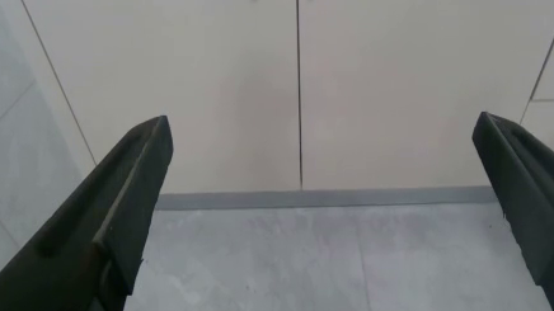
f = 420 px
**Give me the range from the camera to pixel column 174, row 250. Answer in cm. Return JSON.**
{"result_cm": 96.0}

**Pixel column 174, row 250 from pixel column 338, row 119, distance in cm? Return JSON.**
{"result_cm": 48.9}

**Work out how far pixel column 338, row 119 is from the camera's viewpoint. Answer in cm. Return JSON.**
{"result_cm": 76.7}

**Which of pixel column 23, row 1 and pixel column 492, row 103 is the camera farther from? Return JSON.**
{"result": "pixel column 492, row 103"}

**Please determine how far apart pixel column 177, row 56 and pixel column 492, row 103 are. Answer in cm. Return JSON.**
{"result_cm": 56.0}

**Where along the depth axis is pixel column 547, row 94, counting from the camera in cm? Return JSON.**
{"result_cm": 71.1}

